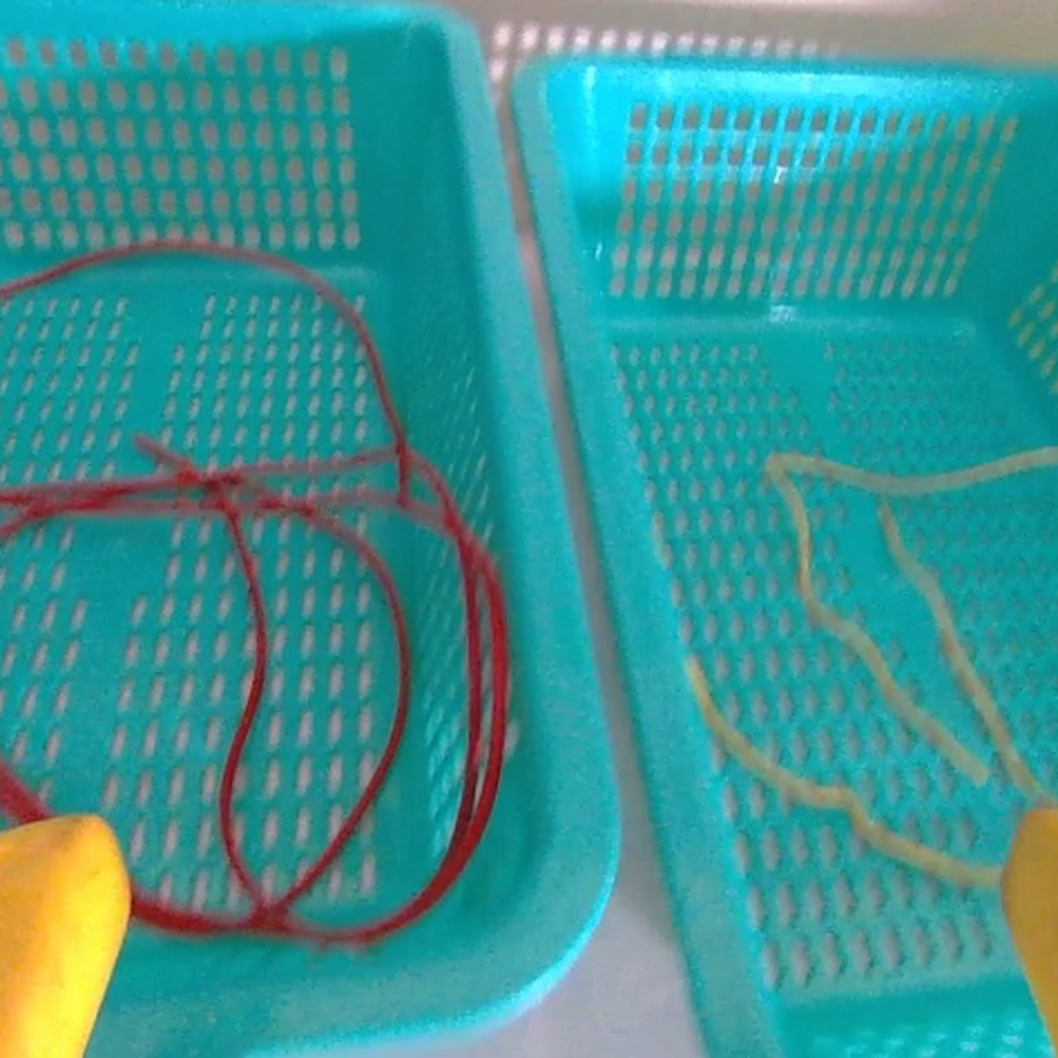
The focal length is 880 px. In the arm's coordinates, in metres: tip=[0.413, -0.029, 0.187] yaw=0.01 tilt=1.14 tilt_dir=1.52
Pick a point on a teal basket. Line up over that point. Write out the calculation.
Teal basket: at (896, 268)
Spot straight below the gripper: (519, 979)
Error right in the image ≈ 0.167 m
Error up in the image ≈ 0.308 m
Image right, in the arm's axes = (cos(yaw), sin(yaw)) = (cos(0.01), sin(0.01)) = (1.000, 0.010)
Image up, in the arm's axes = (-sin(yaw), cos(yaw)) = (-0.010, 1.000)
Move = error right × image right + error up × image up = 0.167 × (1.000, 0.010) + 0.308 × (-0.010, 1.000) = (0.164, 0.310) m
Goal = tip + move = (0.413, -0.029) + (0.164, 0.310) = (0.577, 0.281) m
Length of the move = √(0.164² + 0.310²) = 0.351 m
Lined up to begin with (within 0.02 m)? 0.351 ≥ 0.02, so no
